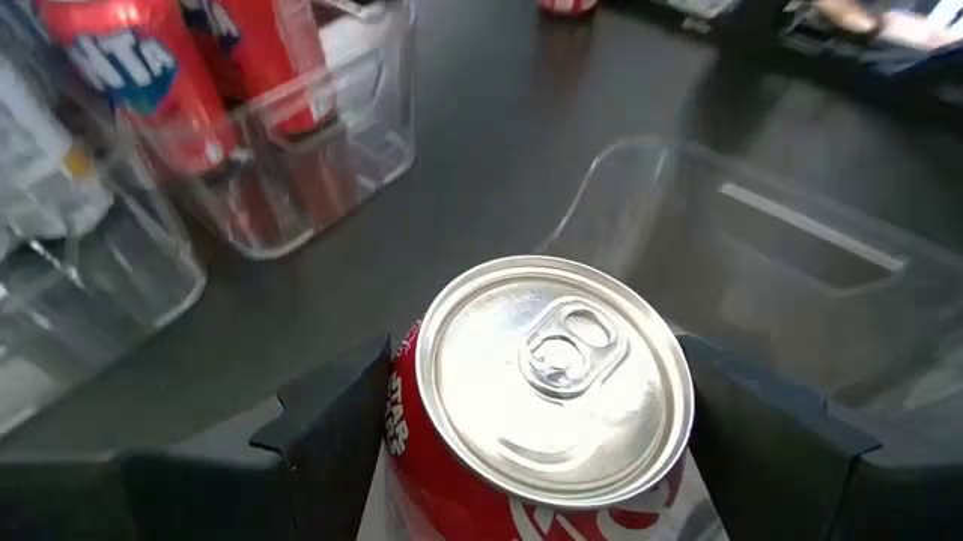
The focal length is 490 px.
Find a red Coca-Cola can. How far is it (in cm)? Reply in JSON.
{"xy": [539, 412], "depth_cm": 8.5}
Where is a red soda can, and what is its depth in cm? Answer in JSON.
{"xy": [125, 42], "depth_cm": 26.8}
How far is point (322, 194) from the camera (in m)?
0.309
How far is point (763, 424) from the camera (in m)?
0.072
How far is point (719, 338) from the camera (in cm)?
27.9
